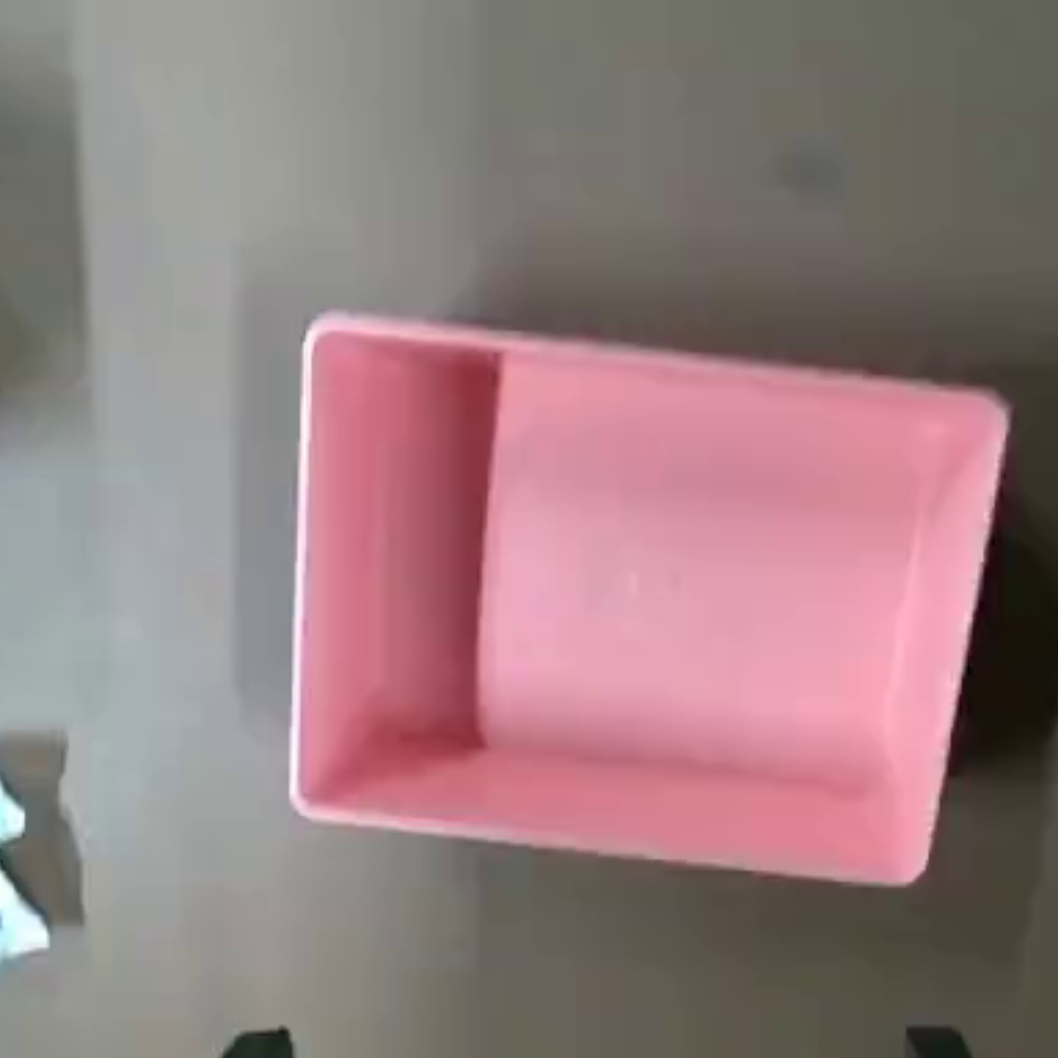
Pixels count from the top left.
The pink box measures 32.2 cm across.
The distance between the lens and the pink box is 60.4 cm.
